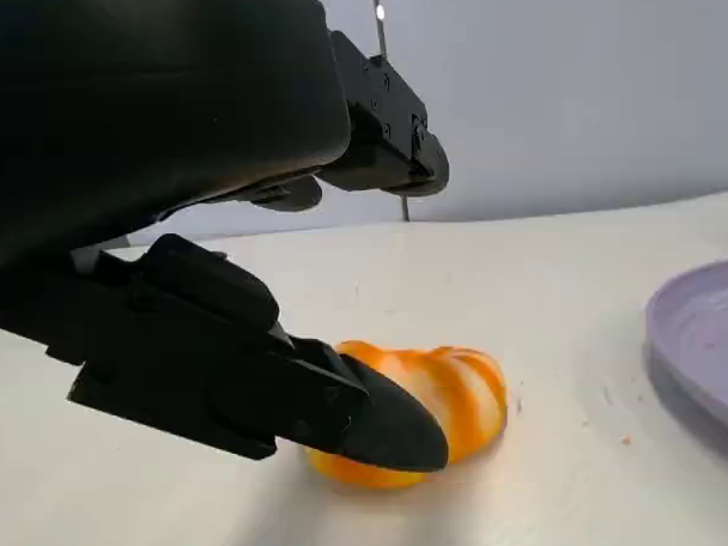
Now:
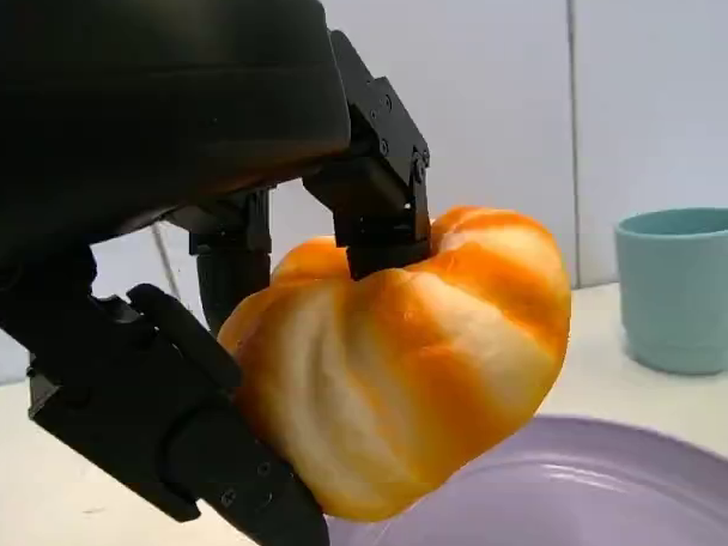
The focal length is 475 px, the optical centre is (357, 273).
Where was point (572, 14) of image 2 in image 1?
out of view
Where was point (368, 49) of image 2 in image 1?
out of view
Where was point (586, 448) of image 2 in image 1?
out of view
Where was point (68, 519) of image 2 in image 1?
[380, 328]
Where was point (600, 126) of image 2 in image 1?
out of view
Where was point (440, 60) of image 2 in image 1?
out of view
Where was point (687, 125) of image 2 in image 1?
out of view
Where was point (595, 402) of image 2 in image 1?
out of view
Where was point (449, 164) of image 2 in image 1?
[699, 51]
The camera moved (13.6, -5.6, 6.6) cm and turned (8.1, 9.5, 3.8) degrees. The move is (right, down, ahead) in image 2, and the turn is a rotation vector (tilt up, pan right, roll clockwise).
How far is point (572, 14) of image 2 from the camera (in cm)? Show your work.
Same point in image 1: out of view, so can't triangulate
Depth by eye ≈ 36.2 cm
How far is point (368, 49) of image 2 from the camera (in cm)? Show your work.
Same point in image 1: out of view, so can't triangulate
Depth by eye ≈ 37.5 cm
